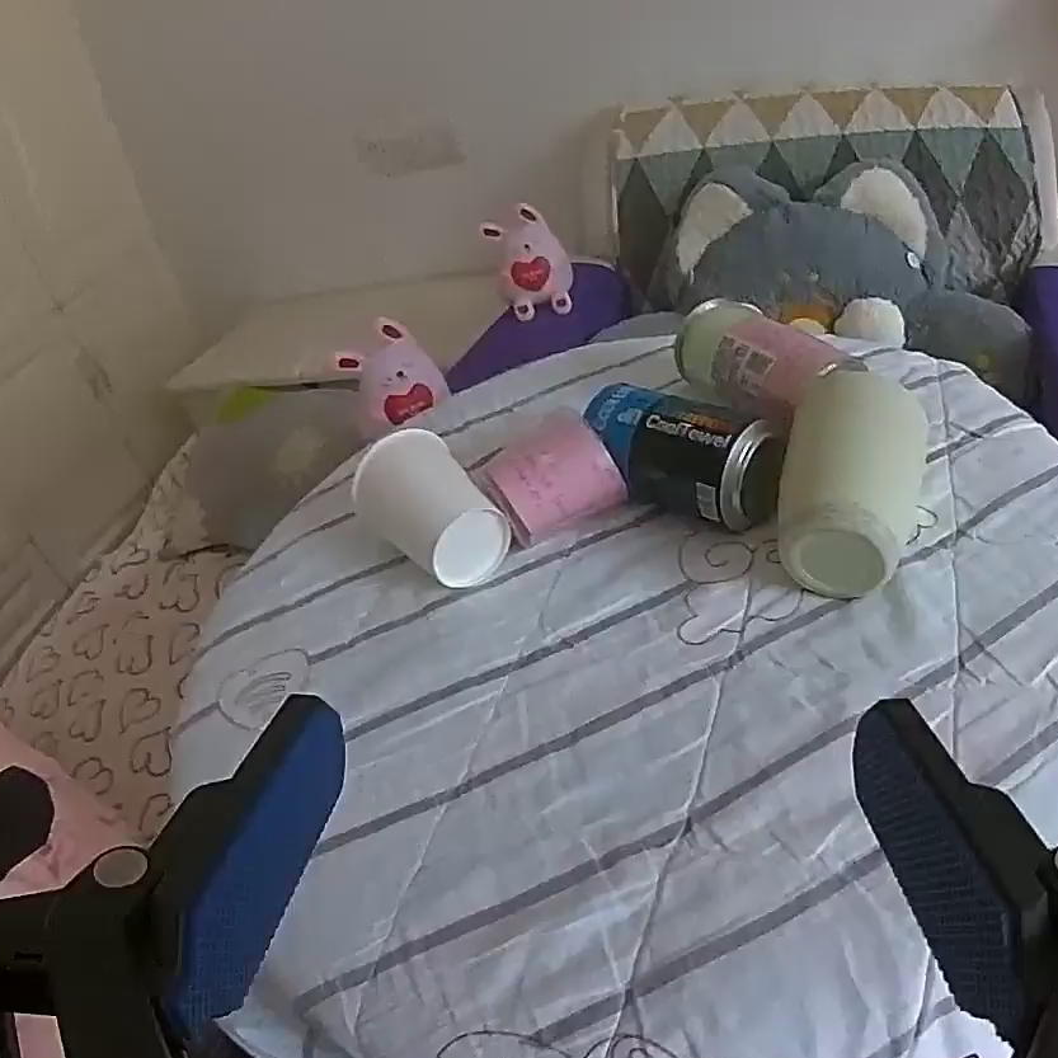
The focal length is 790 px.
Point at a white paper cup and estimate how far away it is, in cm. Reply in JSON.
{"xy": [415, 490], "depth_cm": 44.7}
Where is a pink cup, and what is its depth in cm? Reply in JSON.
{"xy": [556, 474], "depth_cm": 44.8}
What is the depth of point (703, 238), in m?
1.081
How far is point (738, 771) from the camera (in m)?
0.315
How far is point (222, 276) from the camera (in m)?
1.918
